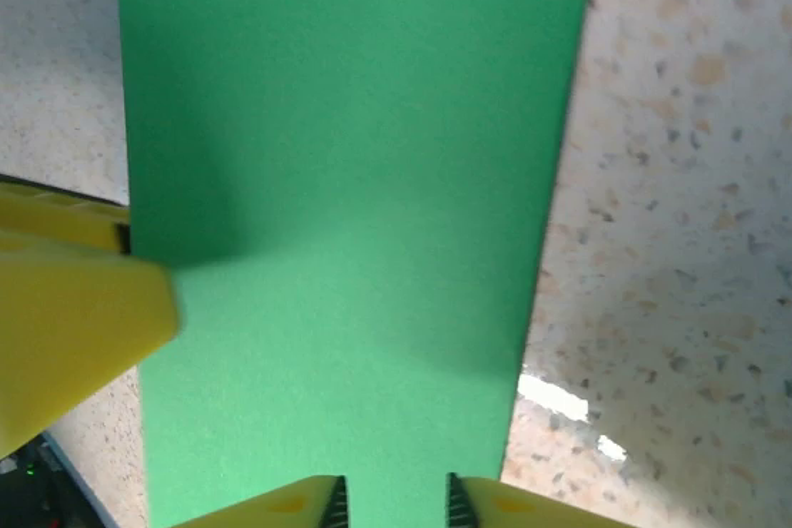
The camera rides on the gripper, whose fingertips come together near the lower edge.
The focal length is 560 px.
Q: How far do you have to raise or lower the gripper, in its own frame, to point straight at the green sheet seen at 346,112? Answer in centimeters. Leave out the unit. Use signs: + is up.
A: 5.6
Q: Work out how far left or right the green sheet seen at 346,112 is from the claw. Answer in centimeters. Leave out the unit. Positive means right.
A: -1.0
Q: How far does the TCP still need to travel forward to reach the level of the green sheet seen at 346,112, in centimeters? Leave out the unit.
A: 4.9
